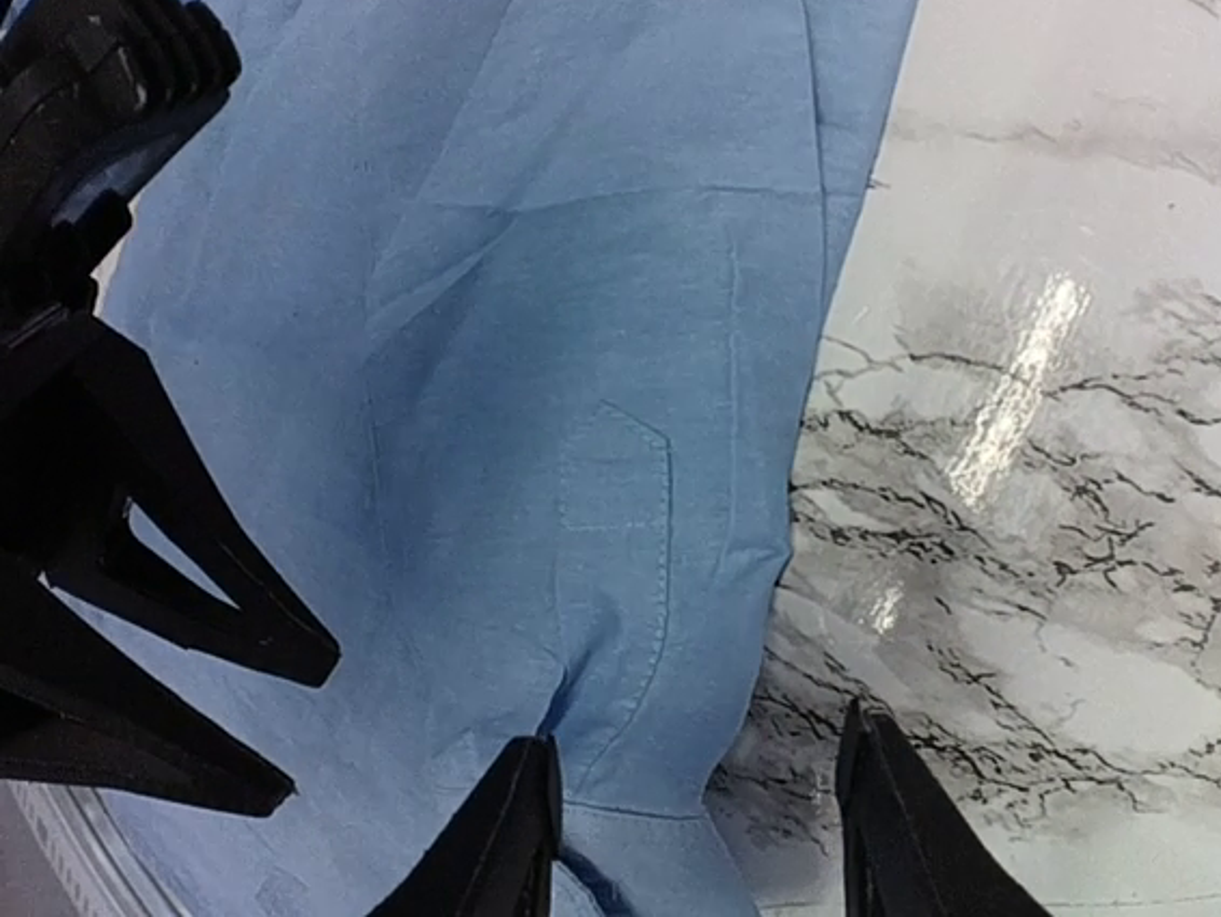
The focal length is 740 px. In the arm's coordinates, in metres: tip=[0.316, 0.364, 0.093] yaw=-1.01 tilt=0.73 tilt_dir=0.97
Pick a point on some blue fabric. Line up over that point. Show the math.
Blue fabric: pixel (477, 292)
Spot straight below the gripper: (792, 673)
Offset right in the picture: about -0.089 m
Offset up in the picture: about 0.107 m
Picture right, in the arm's axes = (cos(yaw), sin(yaw)) = (cos(-1.01), sin(-1.01)) = (0.532, -0.847)
Picture up, in the arm's axes = (-sin(yaw), cos(yaw)) = (0.847, 0.532)
Move = offset right * picture right + offset up * picture up = -0.089 * (0.532, -0.847) + 0.107 * (0.847, 0.532) = (0.043, 0.132) m
New position = tip + move = (0.316, 0.364) + (0.043, 0.132) = (0.359, 0.496) m
Distance to move = sqrt(0.043^2 + 0.132^2) = 0.139 m
Lined up to begin with (within 0.02 m)? 0.139 >= 0.02, so no
